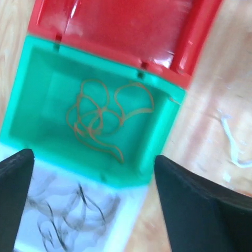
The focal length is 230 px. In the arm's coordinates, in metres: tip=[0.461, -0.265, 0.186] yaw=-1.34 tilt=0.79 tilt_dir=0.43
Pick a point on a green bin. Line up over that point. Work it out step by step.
Green bin: at (35, 92)
Where the gripper would land: (118, 130)
Offset right in the image ≈ -0.096 m
Offset up in the image ≈ 0.048 m
Image right, in the arm's axes = (cos(yaw), sin(yaw)) = (cos(-1.34), sin(-1.34)) = (0.229, -0.973)
Image up, in the arm's axes = (-sin(yaw), cos(yaw)) = (0.973, 0.229)
Move = offset right * image right + offset up * image up = -0.096 * (0.229, -0.973) + 0.048 * (0.973, 0.229) = (0.025, 0.104) m
Target = tip + move = (0.461, -0.265) + (0.025, 0.104) = (0.486, -0.161) m
Distance to move = sqrt(0.025^2 + 0.104^2) = 0.107 m
Lined up already (within 0.02 m)? 0.107 >= 0.02, so no
